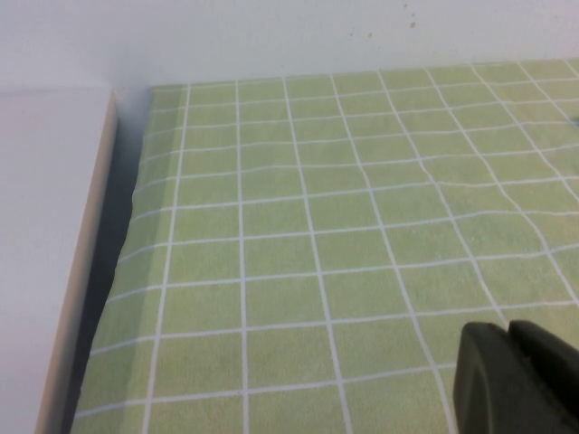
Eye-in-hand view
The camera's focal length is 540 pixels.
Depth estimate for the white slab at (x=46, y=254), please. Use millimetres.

~395 millimeters.

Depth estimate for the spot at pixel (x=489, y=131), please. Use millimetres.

~516 millimeters.

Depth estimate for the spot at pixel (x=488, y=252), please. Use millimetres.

~382 millimeters.

